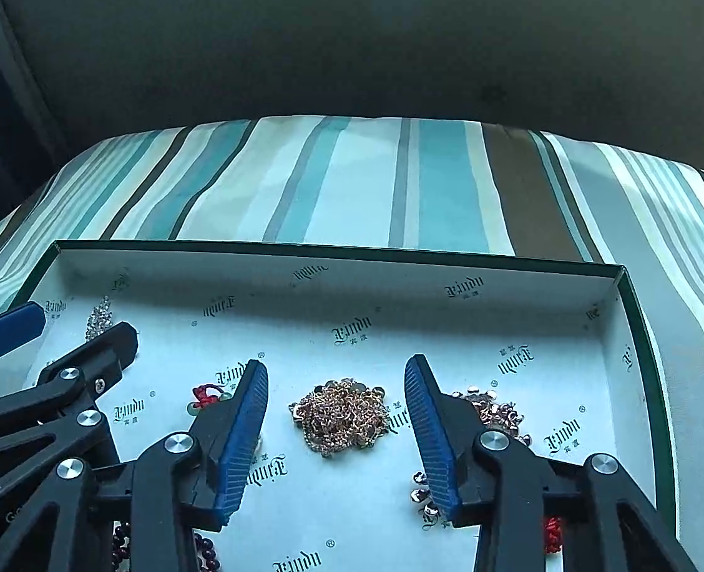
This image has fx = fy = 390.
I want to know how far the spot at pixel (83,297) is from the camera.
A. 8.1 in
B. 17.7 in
A
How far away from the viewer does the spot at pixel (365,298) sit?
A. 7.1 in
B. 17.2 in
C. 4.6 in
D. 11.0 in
A
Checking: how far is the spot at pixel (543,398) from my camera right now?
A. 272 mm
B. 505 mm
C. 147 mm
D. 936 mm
C
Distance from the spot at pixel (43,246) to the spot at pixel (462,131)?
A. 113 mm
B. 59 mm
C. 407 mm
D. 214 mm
C
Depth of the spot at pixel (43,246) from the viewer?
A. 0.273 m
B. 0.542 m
A
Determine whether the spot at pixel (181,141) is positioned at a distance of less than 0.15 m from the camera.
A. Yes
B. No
B
